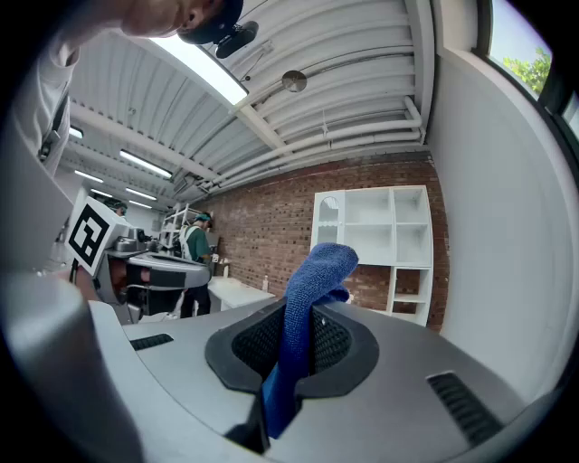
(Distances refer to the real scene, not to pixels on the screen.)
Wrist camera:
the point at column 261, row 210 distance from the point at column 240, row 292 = 126 centimetres.
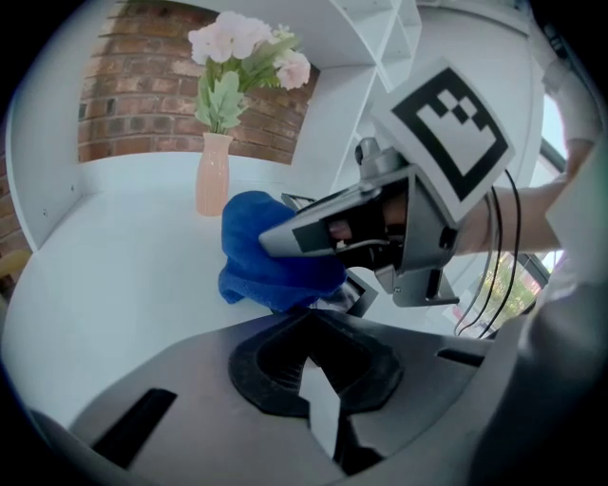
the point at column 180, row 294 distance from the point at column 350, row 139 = 52 centimetres.
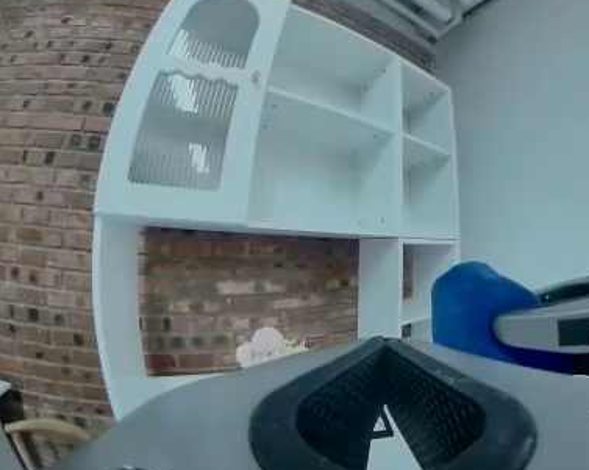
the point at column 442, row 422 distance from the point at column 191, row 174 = 51 centimetres.
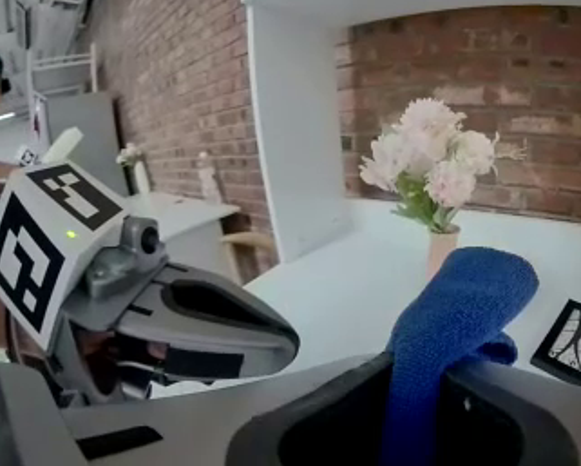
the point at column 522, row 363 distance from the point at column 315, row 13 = 70 centimetres.
